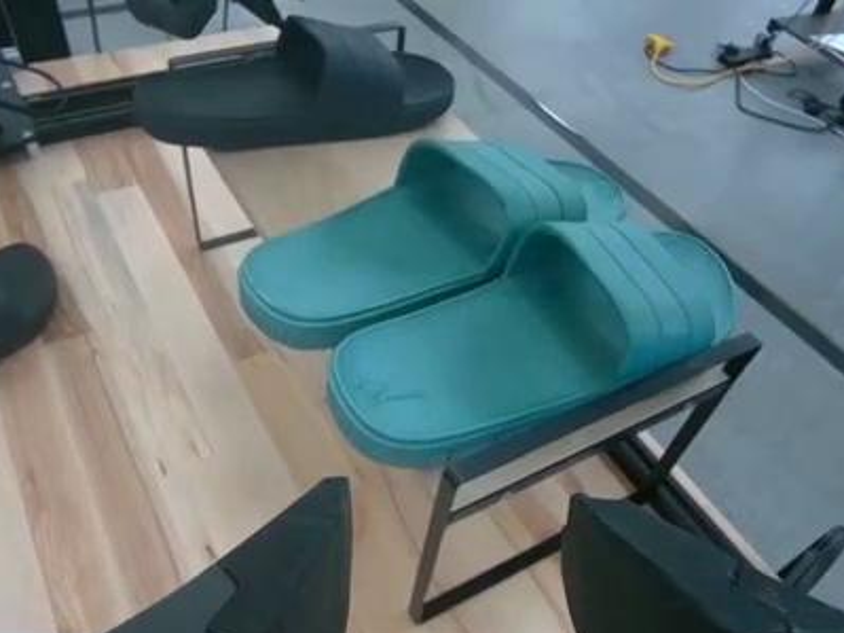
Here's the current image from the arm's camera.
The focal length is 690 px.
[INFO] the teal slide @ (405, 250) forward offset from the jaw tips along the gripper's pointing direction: 315 millimeters.
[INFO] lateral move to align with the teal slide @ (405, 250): Left: 3 millimeters.
